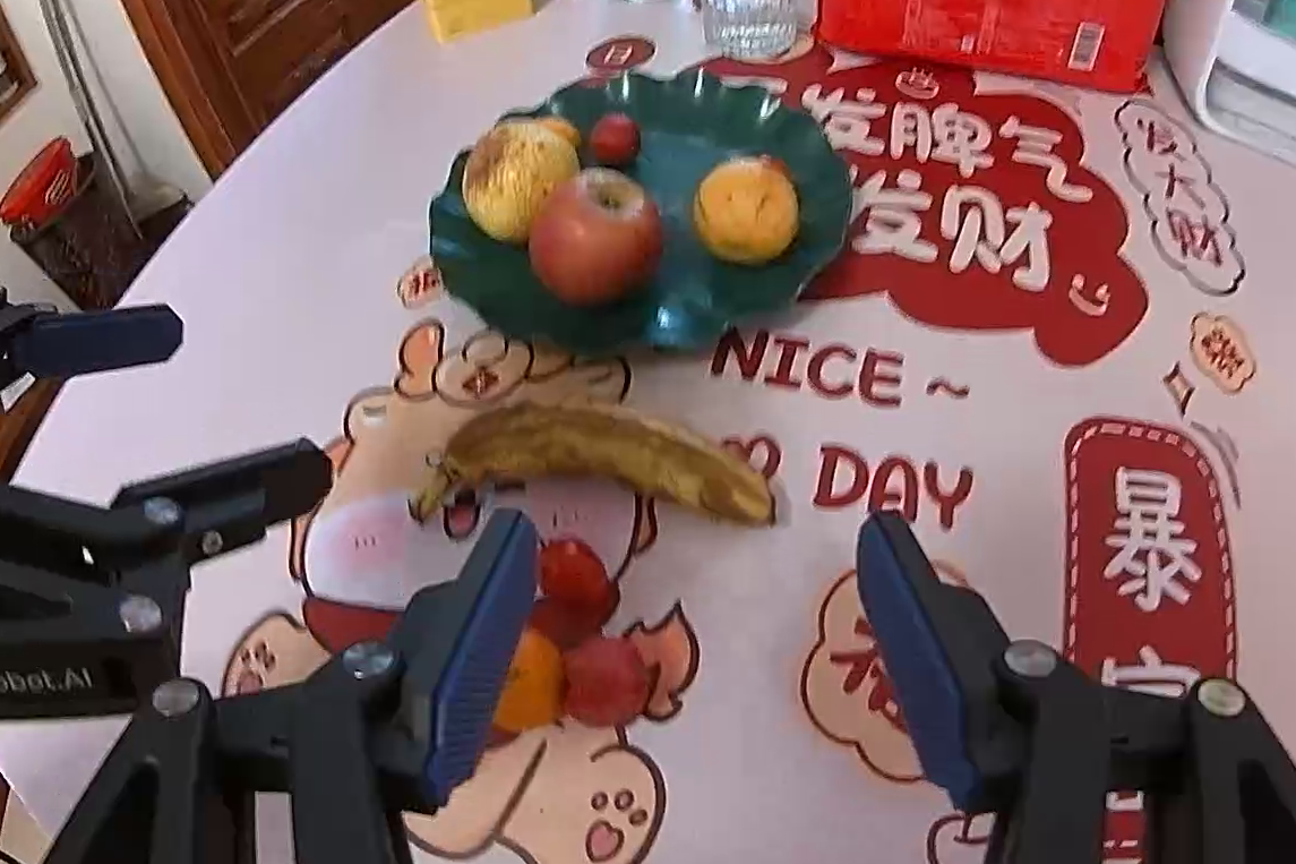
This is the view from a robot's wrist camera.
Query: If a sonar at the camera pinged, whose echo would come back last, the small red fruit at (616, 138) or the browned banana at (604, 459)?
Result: The small red fruit.
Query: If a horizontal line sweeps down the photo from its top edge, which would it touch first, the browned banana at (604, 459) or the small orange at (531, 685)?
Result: The browned banana.
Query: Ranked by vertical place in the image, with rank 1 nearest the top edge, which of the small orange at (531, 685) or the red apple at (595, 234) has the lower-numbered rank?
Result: The red apple.
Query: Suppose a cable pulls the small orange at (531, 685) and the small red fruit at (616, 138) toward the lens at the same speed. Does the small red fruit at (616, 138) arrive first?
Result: No.
